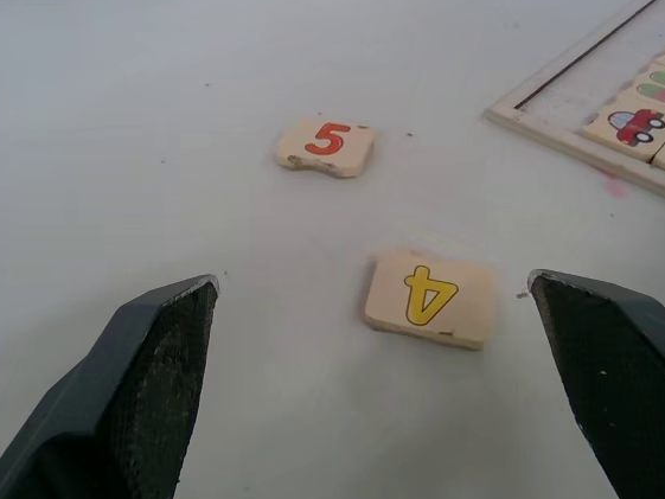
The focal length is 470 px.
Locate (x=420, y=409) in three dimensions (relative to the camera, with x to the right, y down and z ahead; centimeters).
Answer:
(2.2, 4.0, 11.8)

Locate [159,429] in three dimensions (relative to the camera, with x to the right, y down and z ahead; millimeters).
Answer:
(-26, 27, 71)

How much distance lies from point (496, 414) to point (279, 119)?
0.479ft

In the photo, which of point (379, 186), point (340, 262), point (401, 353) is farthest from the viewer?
point (379, 186)

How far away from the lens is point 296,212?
0.543 ft

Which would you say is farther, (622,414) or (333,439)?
(333,439)

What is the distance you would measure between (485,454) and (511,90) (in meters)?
0.161

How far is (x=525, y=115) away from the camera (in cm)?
19.4

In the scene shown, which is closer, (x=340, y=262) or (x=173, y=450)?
(x=173, y=450)

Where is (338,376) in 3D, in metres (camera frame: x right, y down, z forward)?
(0.002, 0.034, 0.125)

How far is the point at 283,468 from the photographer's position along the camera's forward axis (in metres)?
0.110

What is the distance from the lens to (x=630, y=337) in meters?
0.069

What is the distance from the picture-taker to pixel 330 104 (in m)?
0.209

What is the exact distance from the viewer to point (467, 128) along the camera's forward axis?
0.192 m

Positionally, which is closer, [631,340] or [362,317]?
[631,340]

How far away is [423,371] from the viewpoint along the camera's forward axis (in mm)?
125

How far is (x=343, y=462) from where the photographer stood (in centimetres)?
11.0

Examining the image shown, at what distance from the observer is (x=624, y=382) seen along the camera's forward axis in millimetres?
70

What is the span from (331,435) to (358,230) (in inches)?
2.71

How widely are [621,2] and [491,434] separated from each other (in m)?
0.271

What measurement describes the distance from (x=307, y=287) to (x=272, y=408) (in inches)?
1.53

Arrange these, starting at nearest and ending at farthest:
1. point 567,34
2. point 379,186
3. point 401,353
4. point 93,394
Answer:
point 93,394
point 401,353
point 379,186
point 567,34

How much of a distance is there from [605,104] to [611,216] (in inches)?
2.63
